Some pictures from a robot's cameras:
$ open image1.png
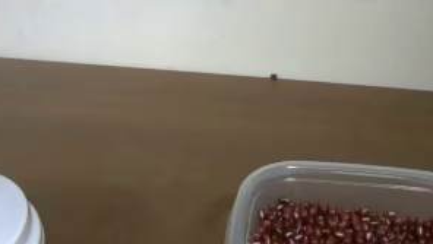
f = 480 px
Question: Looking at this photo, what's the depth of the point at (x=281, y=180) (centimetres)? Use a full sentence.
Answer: In camera coordinates, the point at (x=281, y=180) has a depth of 30.7 cm.

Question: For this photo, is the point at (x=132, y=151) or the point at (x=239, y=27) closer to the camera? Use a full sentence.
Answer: Of the point at (x=239, y=27) and the point at (x=132, y=151), the one nearer the lens is the point at (x=132, y=151).

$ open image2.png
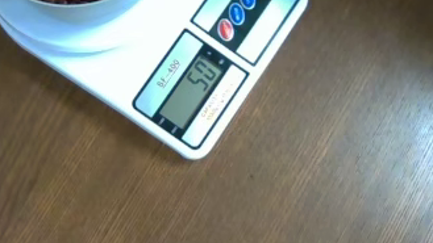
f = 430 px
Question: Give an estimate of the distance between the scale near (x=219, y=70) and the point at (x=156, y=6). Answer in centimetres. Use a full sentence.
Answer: A string stretched from the scale near (x=219, y=70) to the point at (x=156, y=6) would measure 6.1 cm.

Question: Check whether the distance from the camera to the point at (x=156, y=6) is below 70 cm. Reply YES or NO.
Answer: YES

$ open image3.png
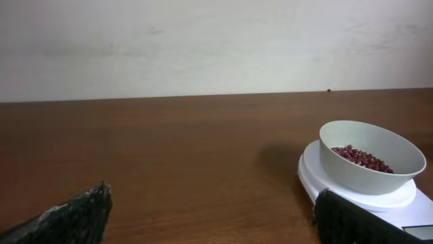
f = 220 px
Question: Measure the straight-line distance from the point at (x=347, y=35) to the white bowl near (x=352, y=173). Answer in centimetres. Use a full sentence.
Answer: A string stretched from the point at (x=347, y=35) to the white bowl near (x=352, y=173) would measure 51.0 cm.

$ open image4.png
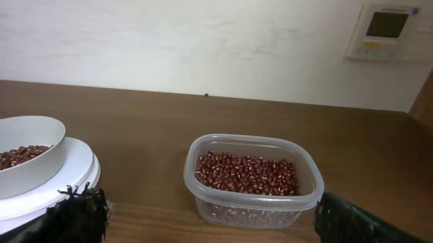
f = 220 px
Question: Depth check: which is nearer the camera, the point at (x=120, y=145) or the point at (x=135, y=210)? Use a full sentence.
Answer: Comparing the point at (x=120, y=145) and the point at (x=135, y=210), the smaller distance from the camera belongs to the point at (x=135, y=210).

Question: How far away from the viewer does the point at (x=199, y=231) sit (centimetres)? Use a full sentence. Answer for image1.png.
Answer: The point at (x=199, y=231) is at a depth of 36.9 cm.

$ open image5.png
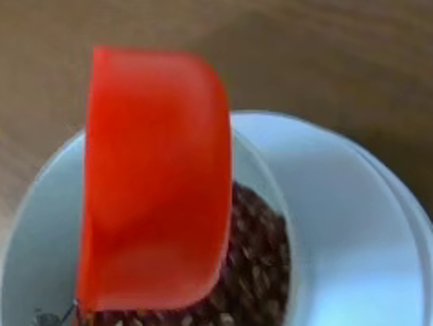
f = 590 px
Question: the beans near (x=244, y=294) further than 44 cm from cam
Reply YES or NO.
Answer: NO

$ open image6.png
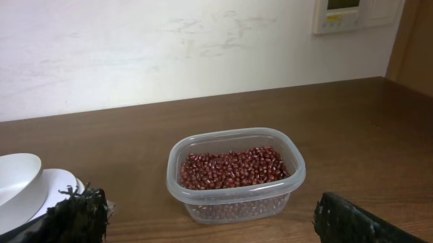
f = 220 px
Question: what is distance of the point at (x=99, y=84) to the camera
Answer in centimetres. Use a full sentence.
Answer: Seen from the camera, the point at (x=99, y=84) lies at a depth of 58.8 cm.

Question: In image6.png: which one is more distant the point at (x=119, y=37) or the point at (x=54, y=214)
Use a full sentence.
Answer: Given the point at (x=119, y=37) and the point at (x=54, y=214), the farther one from the lens is the point at (x=119, y=37).

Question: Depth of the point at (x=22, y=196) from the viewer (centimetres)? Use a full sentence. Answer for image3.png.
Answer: The camera is separated from the point at (x=22, y=196) by 30.2 cm.

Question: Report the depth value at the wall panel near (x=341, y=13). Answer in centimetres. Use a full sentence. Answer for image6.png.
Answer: The scene depth at the wall panel near (x=341, y=13) is 55.2 cm.

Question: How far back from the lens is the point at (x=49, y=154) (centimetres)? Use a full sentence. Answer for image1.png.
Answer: The point at (x=49, y=154) sits 46.6 cm from the camera.

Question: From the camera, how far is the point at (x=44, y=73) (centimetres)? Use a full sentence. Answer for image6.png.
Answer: Relative to the camera, the point at (x=44, y=73) sits at a depth of 56.1 cm.

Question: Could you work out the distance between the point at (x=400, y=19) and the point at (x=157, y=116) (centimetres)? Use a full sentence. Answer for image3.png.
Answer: distance from the point at (x=400, y=19) to the point at (x=157, y=116) is roughly 72.4 cm

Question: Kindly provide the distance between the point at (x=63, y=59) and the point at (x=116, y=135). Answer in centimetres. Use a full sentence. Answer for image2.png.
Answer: Measured in 3D, the distance from the point at (x=63, y=59) to the point at (x=116, y=135) is 6.4 cm.

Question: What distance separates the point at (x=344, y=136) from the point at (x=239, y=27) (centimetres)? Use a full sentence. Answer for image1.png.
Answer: A straight line from the point at (x=344, y=136) to the point at (x=239, y=27) would be 20.5 cm long.

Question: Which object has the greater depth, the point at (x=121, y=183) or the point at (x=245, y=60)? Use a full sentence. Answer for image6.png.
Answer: Given the point at (x=121, y=183) and the point at (x=245, y=60), the farther one from the lens is the point at (x=245, y=60).

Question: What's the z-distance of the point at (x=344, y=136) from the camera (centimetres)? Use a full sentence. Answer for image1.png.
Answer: The point at (x=344, y=136) sits 49.6 cm from the camera.

